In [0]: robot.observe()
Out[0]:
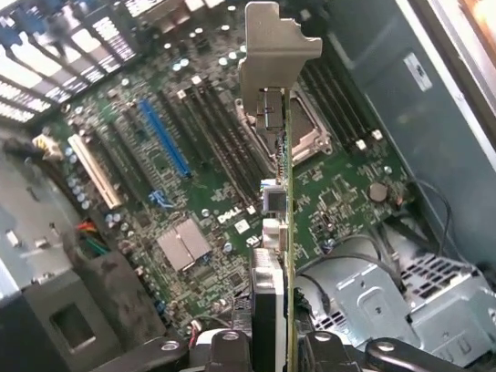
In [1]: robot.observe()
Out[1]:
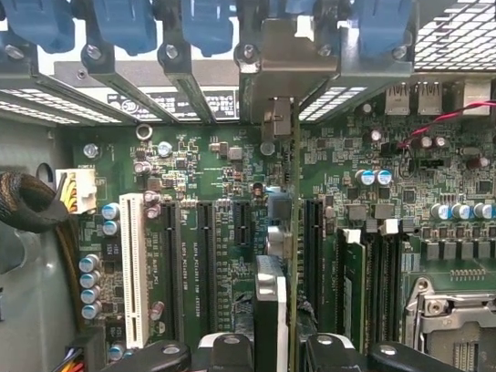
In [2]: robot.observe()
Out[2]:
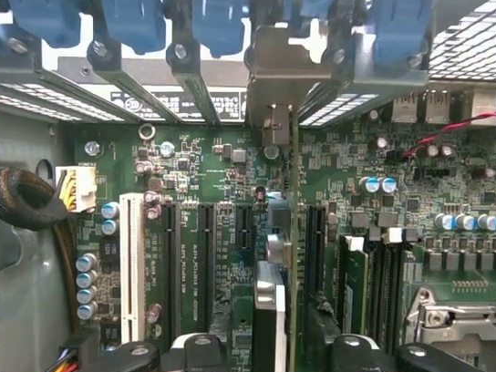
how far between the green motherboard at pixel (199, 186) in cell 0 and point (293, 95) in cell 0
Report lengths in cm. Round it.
14 centimetres

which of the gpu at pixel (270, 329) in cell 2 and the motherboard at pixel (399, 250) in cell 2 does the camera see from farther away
the motherboard

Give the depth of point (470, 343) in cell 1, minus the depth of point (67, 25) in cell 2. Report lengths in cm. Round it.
13 centimetres

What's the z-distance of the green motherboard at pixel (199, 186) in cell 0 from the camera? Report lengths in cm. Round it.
39 centimetres

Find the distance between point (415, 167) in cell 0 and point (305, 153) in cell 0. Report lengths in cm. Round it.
11 centimetres

